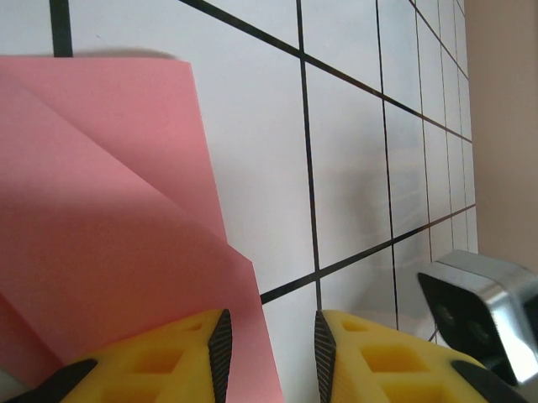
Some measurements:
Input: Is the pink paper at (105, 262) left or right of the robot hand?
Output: Left.
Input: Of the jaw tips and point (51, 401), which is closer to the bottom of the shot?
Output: Point (51, 401).
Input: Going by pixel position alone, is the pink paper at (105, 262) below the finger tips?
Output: No.
